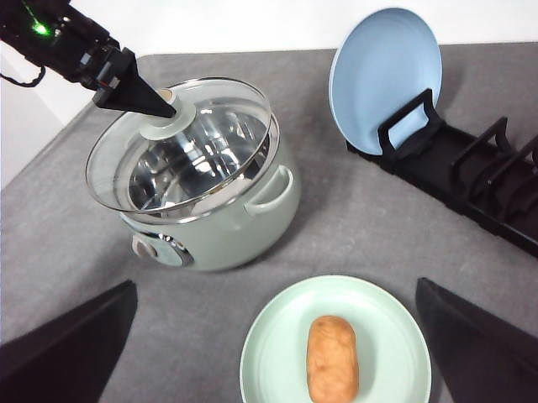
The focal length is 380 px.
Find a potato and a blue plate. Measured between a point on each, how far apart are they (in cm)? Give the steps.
Potato: pixel (331, 350), depth ≈ 37.8 cm
Blue plate: pixel (387, 60), depth ≈ 54.7 cm
Offset in the image plane ≈ 36.5 cm
Depth offset = 54.7 − 37.8 = 16.9 cm
Total distance = √(offset in the image plane² + depth offset²) = √(36.5² + 16.9²) = 40.2 cm
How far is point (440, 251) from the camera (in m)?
0.471
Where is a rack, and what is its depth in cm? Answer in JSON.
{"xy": [482, 164], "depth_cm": 51.6}
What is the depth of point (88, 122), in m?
0.914
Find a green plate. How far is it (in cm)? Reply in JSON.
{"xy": [395, 373], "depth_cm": 39.4}
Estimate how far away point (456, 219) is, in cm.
49.2
